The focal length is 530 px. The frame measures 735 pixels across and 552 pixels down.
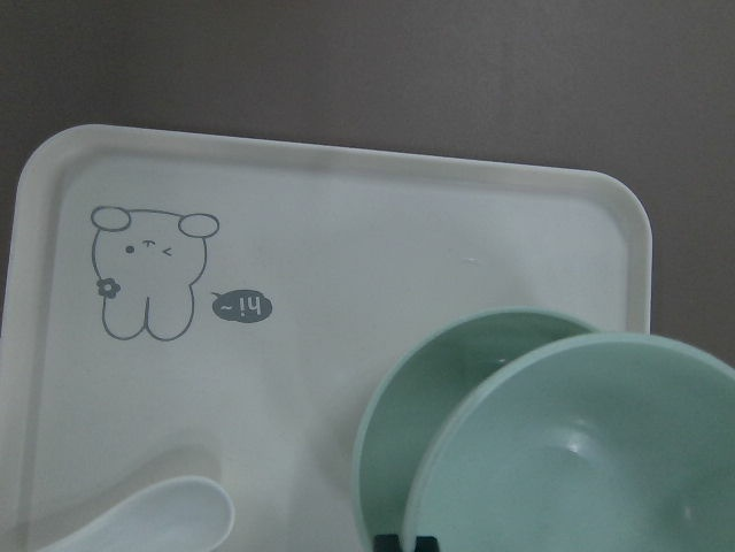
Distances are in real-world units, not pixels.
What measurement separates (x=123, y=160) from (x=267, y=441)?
0.497 ft

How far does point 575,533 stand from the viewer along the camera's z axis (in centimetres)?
20.2

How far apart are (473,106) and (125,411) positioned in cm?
22.9

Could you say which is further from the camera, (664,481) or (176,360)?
(176,360)

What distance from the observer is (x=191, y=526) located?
23.6 cm

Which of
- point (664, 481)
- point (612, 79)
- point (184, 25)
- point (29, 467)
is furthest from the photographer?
point (612, 79)

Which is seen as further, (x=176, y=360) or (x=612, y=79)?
(x=612, y=79)

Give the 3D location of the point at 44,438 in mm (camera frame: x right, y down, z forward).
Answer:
(-149, 73, 245)

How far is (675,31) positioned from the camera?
295 millimetres

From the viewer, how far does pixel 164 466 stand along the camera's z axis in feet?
0.819

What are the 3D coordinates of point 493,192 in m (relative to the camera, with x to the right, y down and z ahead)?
(0.065, -0.045, 0.276)

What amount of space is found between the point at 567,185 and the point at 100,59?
242 mm

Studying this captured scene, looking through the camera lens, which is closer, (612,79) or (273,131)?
(273,131)

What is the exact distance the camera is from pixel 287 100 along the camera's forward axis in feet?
0.882

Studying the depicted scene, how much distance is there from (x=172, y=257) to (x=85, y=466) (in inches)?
4.10

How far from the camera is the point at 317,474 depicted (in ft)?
0.844

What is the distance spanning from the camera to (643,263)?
277mm

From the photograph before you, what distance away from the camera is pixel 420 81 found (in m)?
0.277

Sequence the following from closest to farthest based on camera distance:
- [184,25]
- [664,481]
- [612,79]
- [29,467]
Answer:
[664,481], [29,467], [184,25], [612,79]

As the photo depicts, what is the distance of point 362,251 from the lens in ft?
0.875

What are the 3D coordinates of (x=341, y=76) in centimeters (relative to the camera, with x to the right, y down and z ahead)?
(-1.3, -10.3, 27.3)

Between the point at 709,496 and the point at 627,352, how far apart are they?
62 millimetres

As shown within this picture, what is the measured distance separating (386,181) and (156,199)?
11.2 cm
